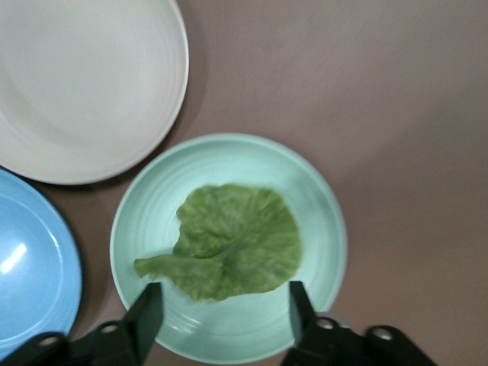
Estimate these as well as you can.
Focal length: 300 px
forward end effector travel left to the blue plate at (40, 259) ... 102 millimetres
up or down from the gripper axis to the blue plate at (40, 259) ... Down
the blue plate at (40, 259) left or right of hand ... Left
